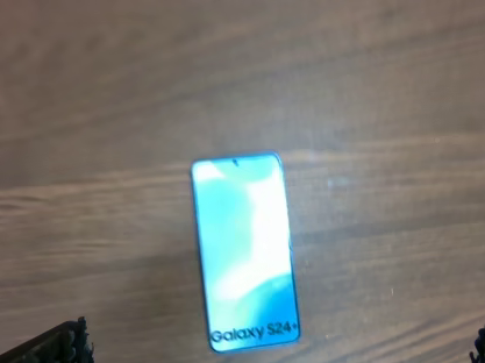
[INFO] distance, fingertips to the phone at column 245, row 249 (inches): 9
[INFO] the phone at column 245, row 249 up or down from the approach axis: down
